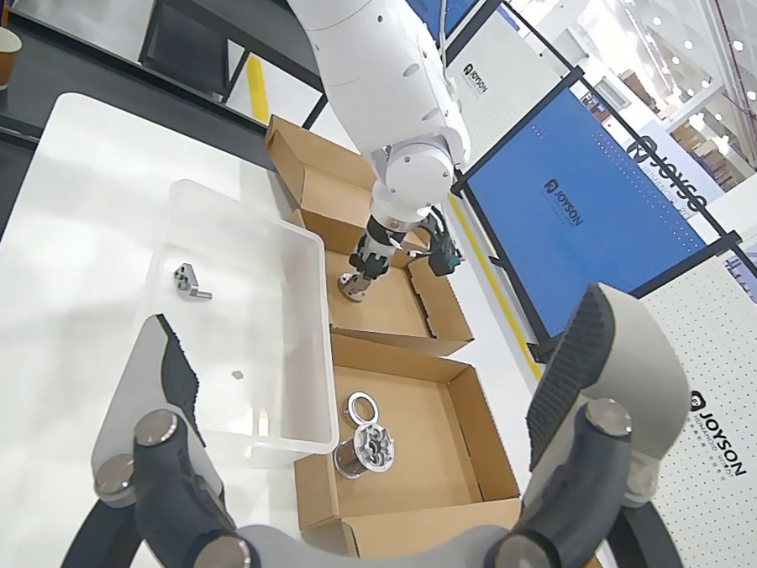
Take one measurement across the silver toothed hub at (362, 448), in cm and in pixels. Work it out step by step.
Physical size ≈ 4.9 cm
Opposite edges: (357, 427), (368, 471)
Apparent size = sqrt((368 - 357)^2 + (471 - 427)^2) = 45 px
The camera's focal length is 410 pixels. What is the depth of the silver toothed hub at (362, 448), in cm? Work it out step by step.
Distance from the camera = focal length * physical size / apparent size = 410 * 4.9 / 45 = 44.6 cm
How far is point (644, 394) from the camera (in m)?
0.075
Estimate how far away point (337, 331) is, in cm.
55.2
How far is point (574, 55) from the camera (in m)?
5.128
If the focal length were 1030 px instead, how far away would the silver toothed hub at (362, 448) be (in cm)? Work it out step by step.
Distance from the camera = focal length * physical size / apparent size = 1030 * 4.9 / 45 = 112.2 cm
